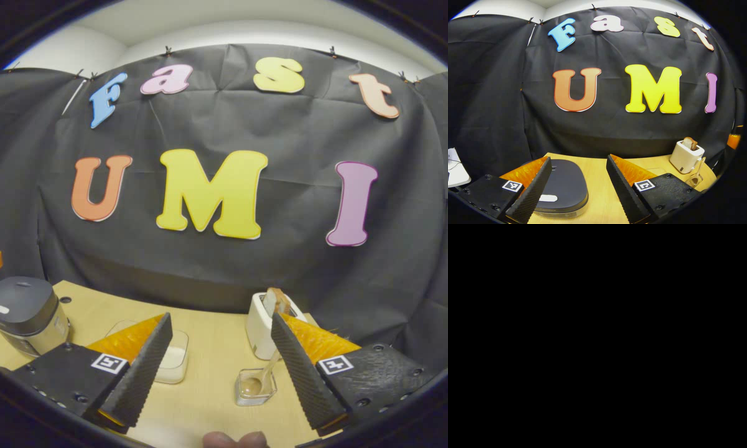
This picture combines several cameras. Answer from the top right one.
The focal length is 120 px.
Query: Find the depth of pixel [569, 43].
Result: around 63.4 centimeters
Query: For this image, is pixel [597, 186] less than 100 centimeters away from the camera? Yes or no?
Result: yes
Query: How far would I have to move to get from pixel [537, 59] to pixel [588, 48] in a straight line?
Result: around 40.5 centimeters
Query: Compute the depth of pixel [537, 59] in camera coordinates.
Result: around 68.2 centimeters
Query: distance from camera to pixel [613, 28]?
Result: around 52.9 centimeters
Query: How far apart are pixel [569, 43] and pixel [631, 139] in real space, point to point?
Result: around 82.3 centimeters
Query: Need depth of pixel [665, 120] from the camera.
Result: around 54.8 centimeters
